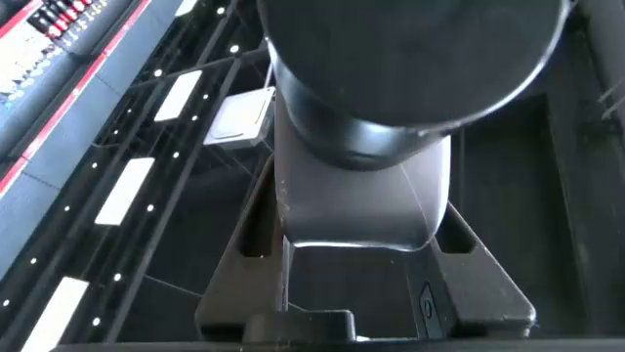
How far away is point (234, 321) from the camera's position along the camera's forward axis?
7.1 cm

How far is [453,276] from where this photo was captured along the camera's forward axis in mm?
78

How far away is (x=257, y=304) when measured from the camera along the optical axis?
74 millimetres

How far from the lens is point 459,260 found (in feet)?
0.268

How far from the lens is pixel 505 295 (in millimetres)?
74

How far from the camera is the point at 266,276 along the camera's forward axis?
0.081m
